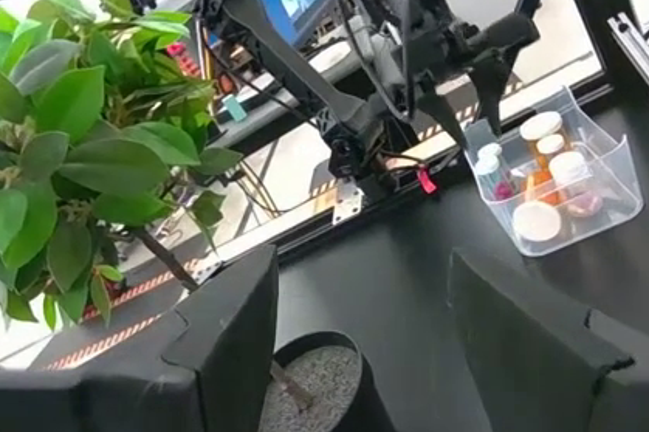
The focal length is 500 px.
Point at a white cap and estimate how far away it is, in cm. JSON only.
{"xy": [544, 123], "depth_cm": 55.3}
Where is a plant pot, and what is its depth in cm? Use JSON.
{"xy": [344, 423], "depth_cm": 35.7}
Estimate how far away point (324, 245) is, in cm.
78.0
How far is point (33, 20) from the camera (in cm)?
27.7
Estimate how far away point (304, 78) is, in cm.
71.5
